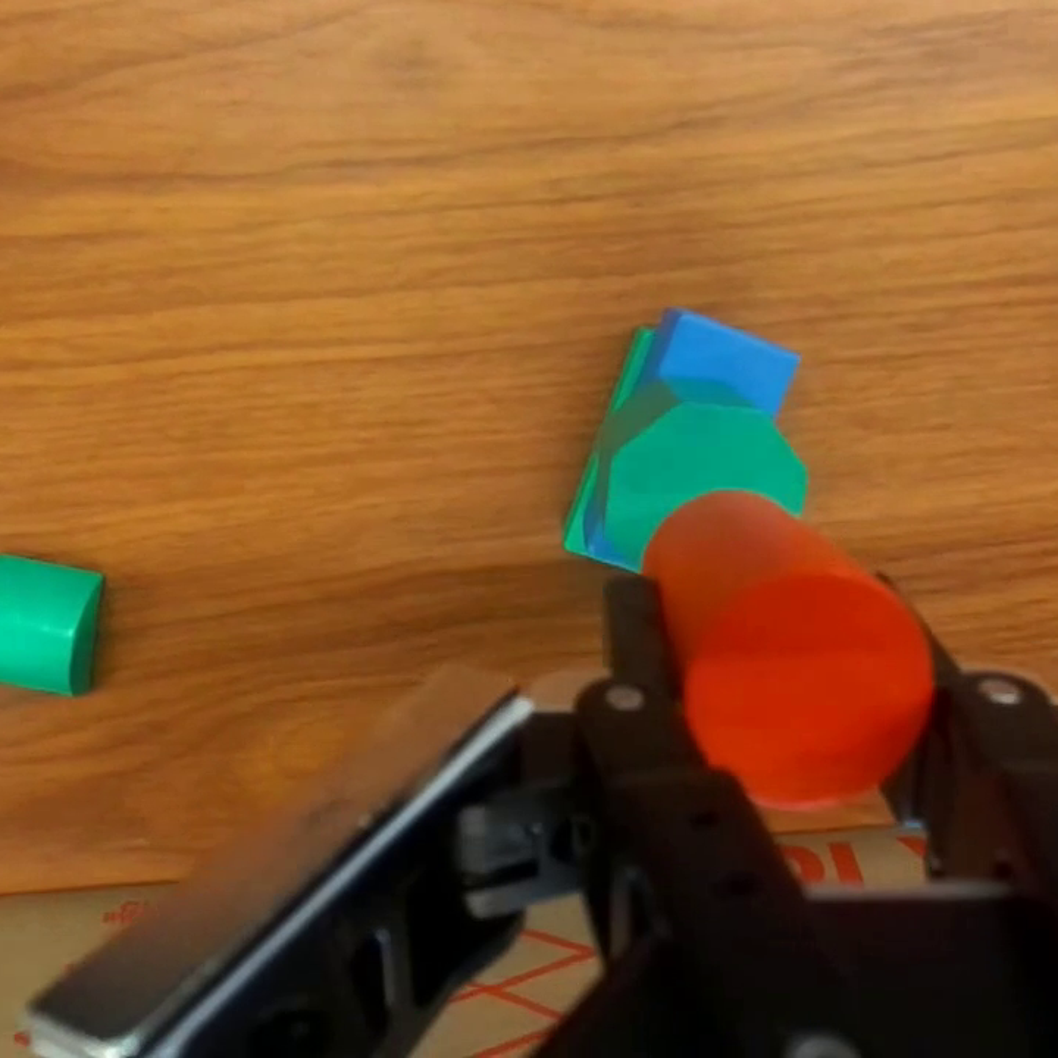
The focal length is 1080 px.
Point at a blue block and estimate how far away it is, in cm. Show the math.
Pixel: (700, 350)
Edges: (653, 345), (792, 377)
Span in the image = sqrt((792 - 653)^2 + (377 - 345)^2) = 143 px
Physical span ≈ 3.2 cm
Depth = focal length * physical span / span in the image = 1080 * 3.2 / 143 = 24.2 cm
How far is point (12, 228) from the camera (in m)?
0.268
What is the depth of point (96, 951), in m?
0.087
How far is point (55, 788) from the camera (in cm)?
30.6
